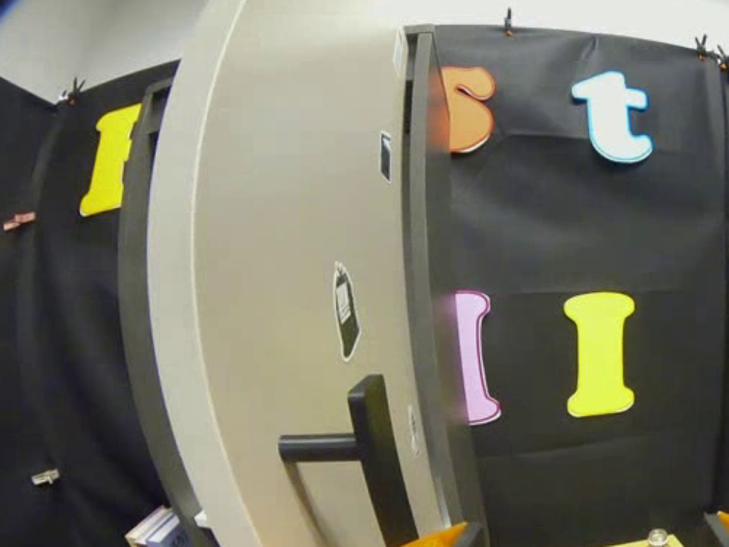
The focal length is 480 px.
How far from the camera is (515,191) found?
1039mm

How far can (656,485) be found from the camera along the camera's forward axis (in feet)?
3.006

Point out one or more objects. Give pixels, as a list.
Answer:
- shoe cabinet door (287, 264)

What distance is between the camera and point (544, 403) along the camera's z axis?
995mm

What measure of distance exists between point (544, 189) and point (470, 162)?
0.188 meters

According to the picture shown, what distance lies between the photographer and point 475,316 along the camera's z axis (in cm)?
103.7

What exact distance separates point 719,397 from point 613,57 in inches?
42.65

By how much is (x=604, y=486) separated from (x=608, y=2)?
1540 mm

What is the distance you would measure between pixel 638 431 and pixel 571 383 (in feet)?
0.752

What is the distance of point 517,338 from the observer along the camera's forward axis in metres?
1.018

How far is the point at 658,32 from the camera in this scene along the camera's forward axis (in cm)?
101.6

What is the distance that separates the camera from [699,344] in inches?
36.46

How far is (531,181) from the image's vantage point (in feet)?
3.392

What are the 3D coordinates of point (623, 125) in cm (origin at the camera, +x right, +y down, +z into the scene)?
(58.7, -43.8, 99.6)

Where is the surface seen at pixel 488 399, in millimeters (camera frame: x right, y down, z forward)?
(270, 327, 1023)
